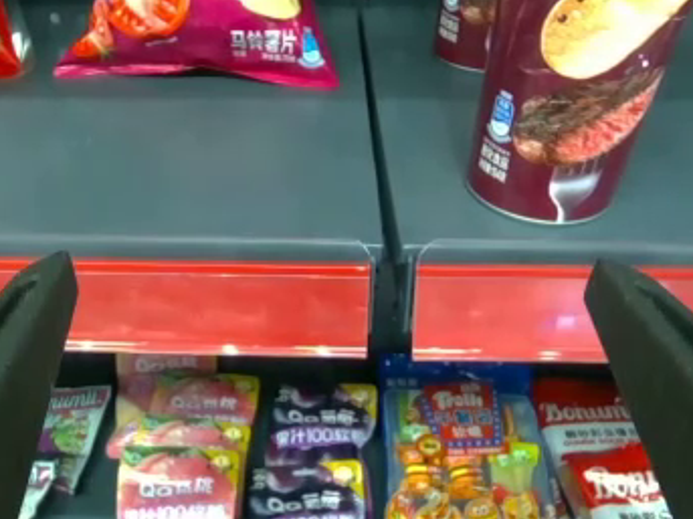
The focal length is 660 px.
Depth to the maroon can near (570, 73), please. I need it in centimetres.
Roughly 25.9 cm.

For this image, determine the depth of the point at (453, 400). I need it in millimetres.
That's 687 mm.

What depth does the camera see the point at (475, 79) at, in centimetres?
About 39.0 cm from the camera.

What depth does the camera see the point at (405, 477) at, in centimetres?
Approximately 61.6 cm.

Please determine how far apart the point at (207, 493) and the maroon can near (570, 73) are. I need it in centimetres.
Roughly 47.5 cm in a straight line.

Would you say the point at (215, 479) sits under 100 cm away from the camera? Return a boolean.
true

